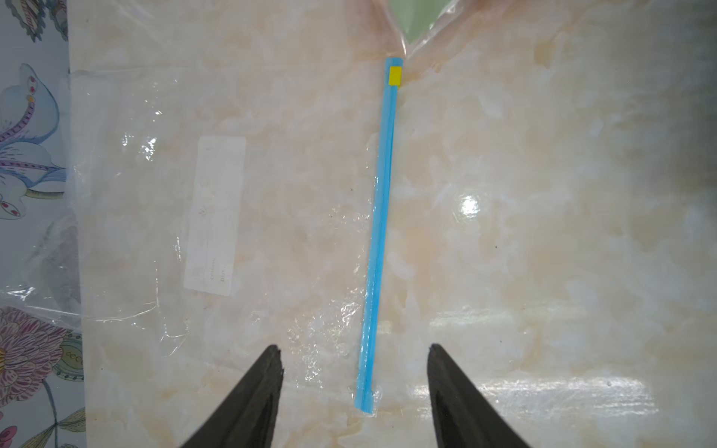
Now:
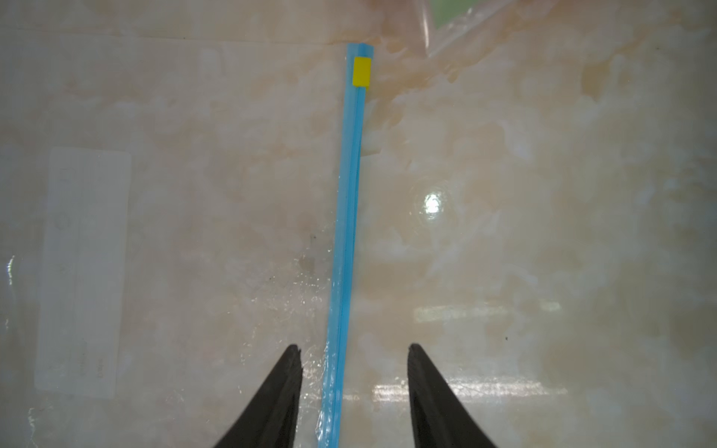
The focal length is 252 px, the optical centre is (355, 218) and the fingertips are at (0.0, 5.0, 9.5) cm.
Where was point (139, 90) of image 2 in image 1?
[238, 107]
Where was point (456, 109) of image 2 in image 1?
[443, 90]
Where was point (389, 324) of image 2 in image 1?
[408, 243]
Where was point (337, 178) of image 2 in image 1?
[370, 148]
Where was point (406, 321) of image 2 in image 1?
[420, 240]
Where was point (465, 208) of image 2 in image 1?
[456, 156]
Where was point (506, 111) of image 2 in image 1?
[480, 85]
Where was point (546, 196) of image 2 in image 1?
[516, 141]
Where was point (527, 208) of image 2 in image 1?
[502, 151]
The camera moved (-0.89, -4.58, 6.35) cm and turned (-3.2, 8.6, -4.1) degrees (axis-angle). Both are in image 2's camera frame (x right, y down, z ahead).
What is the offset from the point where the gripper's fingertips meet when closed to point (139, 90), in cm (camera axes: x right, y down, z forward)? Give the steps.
Match in image 1: (238, 107)
Lens distortion: small
Corrected for the turn = (238, 107) rotated by (3.2, -8.6, 4.1) degrees = (194, 69)
Parallax in x = 194 − 139 = 55 px
Pixels from centre = 194 − 355 = -161 px
Depth = (focal length × move right − pixels from centre × move ahead) ÷ parallax = (252 × (-0.89) − (-161) × 6.35) ÷ 55 = (-224.28 − (-1022.35)) ÷ 55 = 798.07 ÷ 55 = 14.5 cm
Right of the camera ≈ -12.5 cm
Down from the camera ≈ -6.9 cm
From the fingertips = (right, down, depth) − fingertips = (-12.5, -6.9, 14.5) − (0.0, 5.0, 9.5) = (-12.5, -11.9, 5.0) cm
Would the fingertips close on that exact spot? no
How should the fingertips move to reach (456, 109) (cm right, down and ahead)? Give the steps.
Match in image 1: (443, 90)
Lens distortion: small
Corrected for the turn = (443, 90) rotated by (3.2, -8.6, 4.1) degrees = (413, 83)
Parallax in x = 413 − 456 = -43 px
Pixels from centre = 413 − 355 = 58 px
Depth = (focal length × move right − pixels from centre × move ahead) ÷ parallax = (252 × (-0.89) − 58 × 6.35) ÷ (-43) = (-224.28 − 368.3) ÷ (-43) = -592.58 ÷ (-43) = 13.8 cm
Right of the camera ≈ 5.6 cm
Down from the camera ≈ -5.6 cm
From the fingertips = (right, down, depth) − fingertips = (5.6, -5.6, 13.8) − (0.0, 5.0, 9.5) = (5.6, -10.6, 4.3) cm
Would the fingertips close on that exact spot? no
